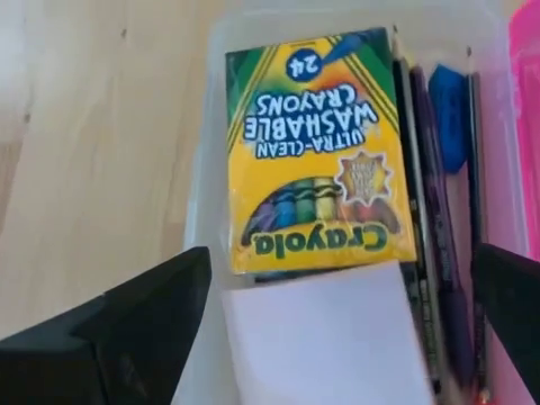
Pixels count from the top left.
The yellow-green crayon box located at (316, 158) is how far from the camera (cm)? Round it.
14cm
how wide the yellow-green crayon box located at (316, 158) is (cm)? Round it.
7cm
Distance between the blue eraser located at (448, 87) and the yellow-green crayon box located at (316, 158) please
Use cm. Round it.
8cm
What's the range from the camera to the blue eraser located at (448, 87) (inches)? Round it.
7in
